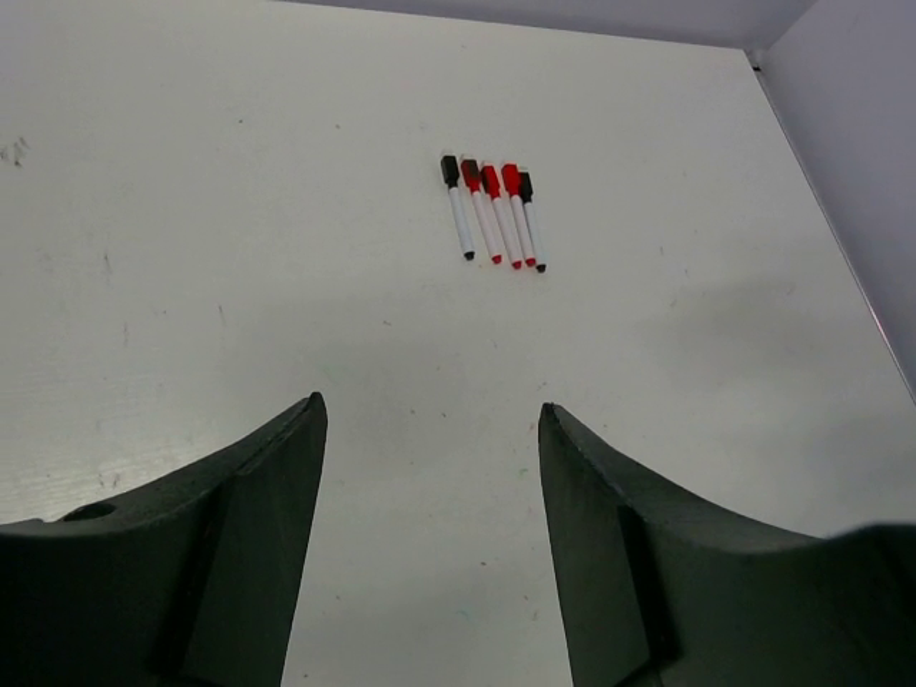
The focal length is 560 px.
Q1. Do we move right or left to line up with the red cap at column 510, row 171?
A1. Right.

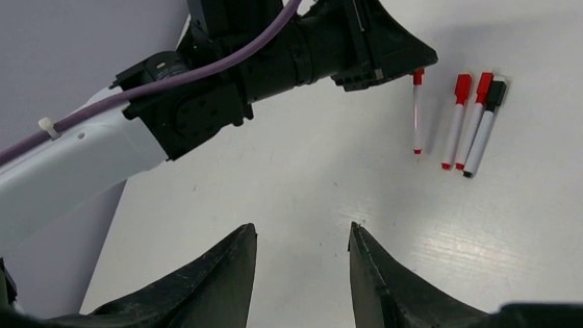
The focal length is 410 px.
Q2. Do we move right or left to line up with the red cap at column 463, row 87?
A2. Right.

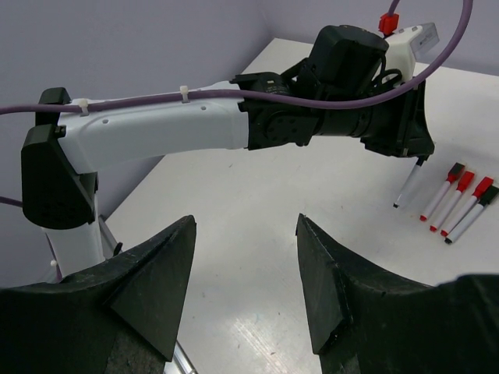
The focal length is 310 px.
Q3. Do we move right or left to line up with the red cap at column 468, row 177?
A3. Right.

